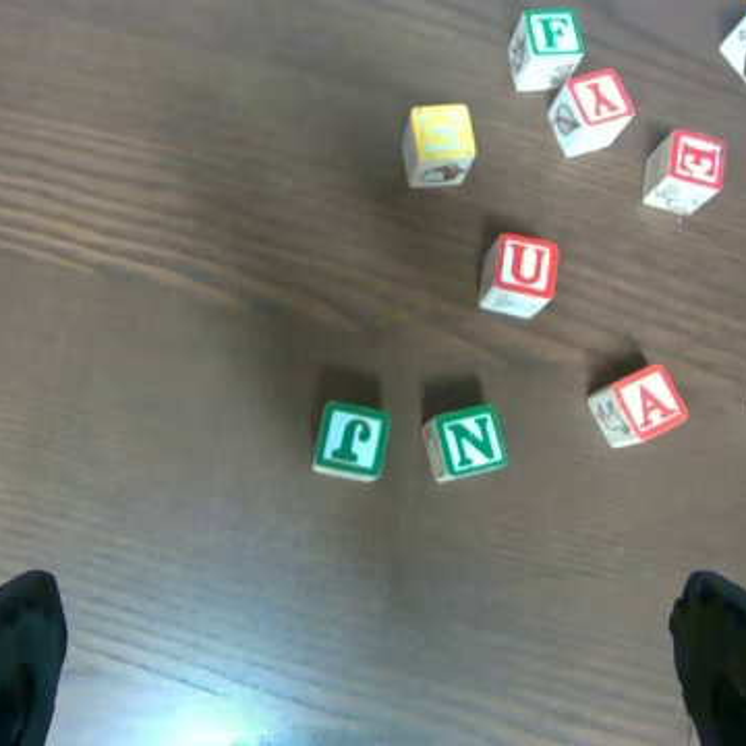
### would moving the gripper left put more distance between it and the yellow-faced cube @ x=438, y=146? Answer in JSON.
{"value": true}

### With a forward move of 130 millimetres, do the fingertips end up beyond where they'd be level with the yellow-faced cube @ x=438, y=146? Answer in JSON.
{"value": false}

